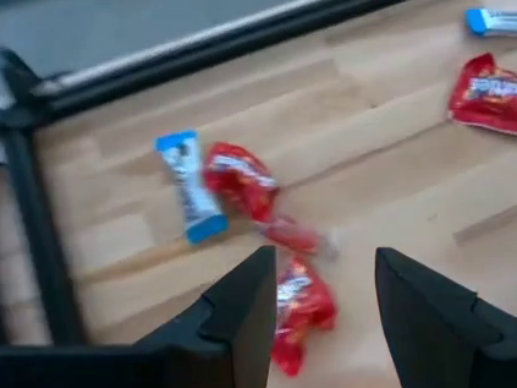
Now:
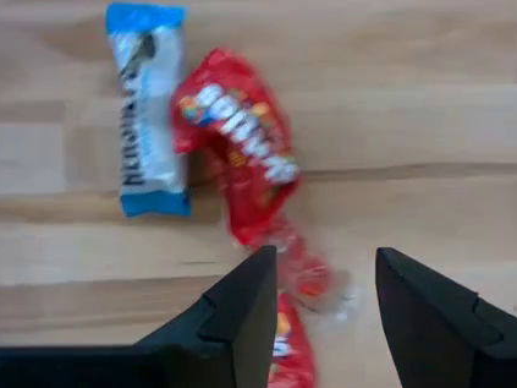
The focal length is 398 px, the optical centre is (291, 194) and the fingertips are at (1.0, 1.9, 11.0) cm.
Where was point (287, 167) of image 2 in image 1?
[271, 179]
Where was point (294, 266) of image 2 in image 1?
[294, 235]
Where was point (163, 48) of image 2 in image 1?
[191, 149]
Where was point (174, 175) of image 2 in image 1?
[214, 206]
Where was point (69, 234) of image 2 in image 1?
[160, 270]
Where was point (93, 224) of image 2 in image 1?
[173, 259]
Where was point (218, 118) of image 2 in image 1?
[228, 165]
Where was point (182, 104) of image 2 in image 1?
[208, 168]
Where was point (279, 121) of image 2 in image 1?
[259, 163]
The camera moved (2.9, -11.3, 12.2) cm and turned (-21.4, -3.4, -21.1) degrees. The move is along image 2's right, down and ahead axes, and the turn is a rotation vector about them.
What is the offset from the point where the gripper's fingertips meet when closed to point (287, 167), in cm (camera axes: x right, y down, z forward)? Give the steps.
Match in image 1: (271, 179)
Lens distortion: small
Corrected for the turn = (271, 179) rotated by (21.4, 3.4, 21.1) degrees = (330, 22)
Parallax in y = 22 - 167 = -145 px
Pixels from centre = 22 - 194 = -172 px
Depth = (focal length * move down - pixels from centre * move ahead) / parallax = (398 * (-11.3) - (-172) * 12.2) / (-145) = (-4497.4 - (-2098.4)) / (-145) = -2399 / (-145) = 16.5 cm
Right of the camera = (x - centre x) * depth / focal length = (287 - 291) * 16.5 / 398 = -0.2 cm
Down from the camera = (y - centre y) * depth / focal length = (167 - 194) * 16.5 / 398 = -1.1 cm
From the fingertips = (right, down, depth) - fingertips = (-0.2, -1.1, 16.5) - (1.0, 1.9, 11.0) = (-1.2, -3.0, 5.5) cm
Between the fingers? no
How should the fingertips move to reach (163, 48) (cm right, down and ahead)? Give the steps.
Match in image 1: (191, 149)
Lens distortion: small
Corrected for the turn = (191, 149) rotated by (21.4, 3.4, 21.1) degrees = (259, -46)
Parallax in x = 259 - 163 = 96 px
Pixels from centre = 259 - 291 = -32 px
Depth = (focal length * move right - pixels from centre * move ahead) / parallax = (398 * 2.9 - (-32) * 12.2) / 96 = (1154.2 - (-390.4)) / 96 = 1544.6 / 96 = 16.1 cm
Right of the camera = (x - centre x) * depth / focal length = (163 - 291) * 16.1 / 398 = -5.2 cm
Down from the camera = (y - centre y) * depth / focal length = (48 - 194) * 16.1 / 398 = -5.9 cm
From the fingertips = (right, down, depth) - fingertips = (-5.2, -5.9, 16.1) - (1.0, 1.9, 11.0) = (-6.2, -7.8, 5.1) cm
Between the fingers? no
